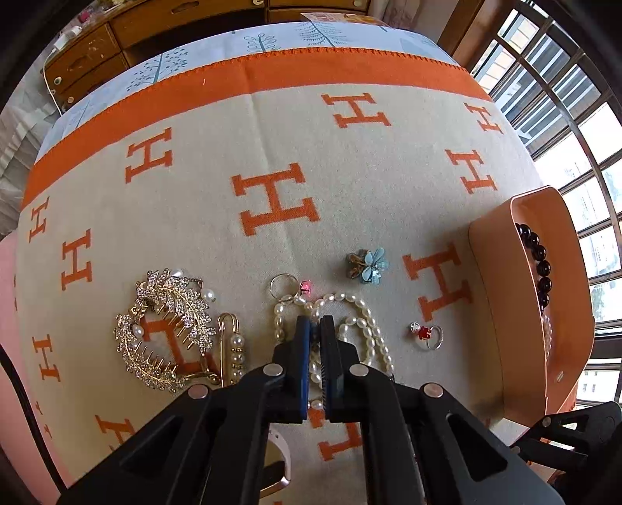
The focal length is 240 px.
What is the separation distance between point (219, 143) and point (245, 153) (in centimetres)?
2.4

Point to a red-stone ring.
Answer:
[427, 333]

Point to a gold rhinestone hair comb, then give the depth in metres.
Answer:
(167, 330), 0.122 metres

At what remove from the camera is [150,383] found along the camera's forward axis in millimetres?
108

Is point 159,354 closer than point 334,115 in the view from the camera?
Yes

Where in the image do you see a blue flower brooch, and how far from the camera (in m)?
(369,264), 0.124 m

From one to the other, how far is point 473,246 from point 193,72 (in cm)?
30.3

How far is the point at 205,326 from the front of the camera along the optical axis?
0.121m

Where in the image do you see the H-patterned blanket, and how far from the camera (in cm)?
(271, 136), 15.2 cm

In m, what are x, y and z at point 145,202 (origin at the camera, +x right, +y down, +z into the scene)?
(-0.115, -0.043, 0.136)

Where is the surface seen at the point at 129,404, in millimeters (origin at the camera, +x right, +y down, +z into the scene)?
(-124, 97, 107)

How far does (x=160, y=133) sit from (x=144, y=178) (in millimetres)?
45

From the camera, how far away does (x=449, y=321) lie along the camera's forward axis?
135mm

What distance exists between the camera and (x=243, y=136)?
0.494ft

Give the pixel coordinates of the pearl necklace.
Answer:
(361, 330)

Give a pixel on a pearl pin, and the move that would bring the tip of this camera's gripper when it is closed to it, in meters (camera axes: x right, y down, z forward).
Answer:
(233, 349), offset (-0.042, 0.012, -0.011)

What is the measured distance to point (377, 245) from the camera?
141mm

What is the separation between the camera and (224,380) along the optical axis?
0.117 m

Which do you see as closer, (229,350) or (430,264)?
(229,350)

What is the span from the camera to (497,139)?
179mm

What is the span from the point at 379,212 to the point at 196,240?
0.378ft

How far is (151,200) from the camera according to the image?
136 millimetres

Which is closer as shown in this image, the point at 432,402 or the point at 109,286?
the point at 432,402
